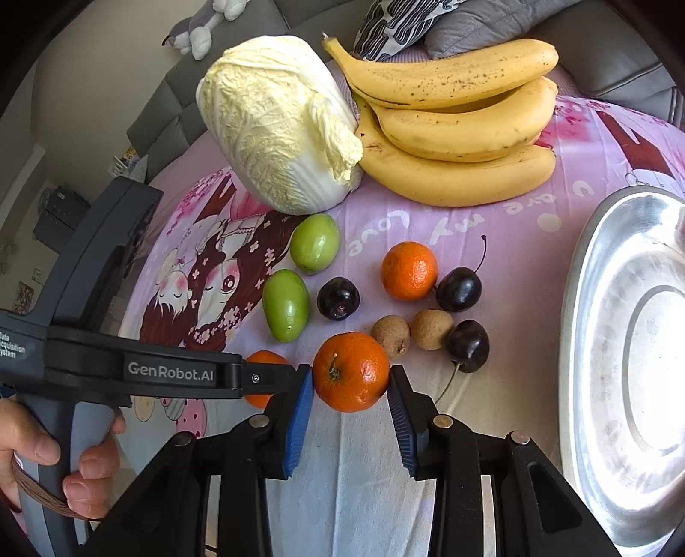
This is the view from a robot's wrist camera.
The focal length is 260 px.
Q: By what amount is the spot at pixel (233, 206) deeper than the spot at pixel (369, 296), in centimetres?
A: 14.7
Q: Of the cloth at pixel (492, 223) and the spot at pixel (317, 76), which is a longer way from the camera?
A: cloth at pixel (492, 223)
Q: distance camera the spot at pixel (534, 240)
Answer in centimetres.
A: 13.6
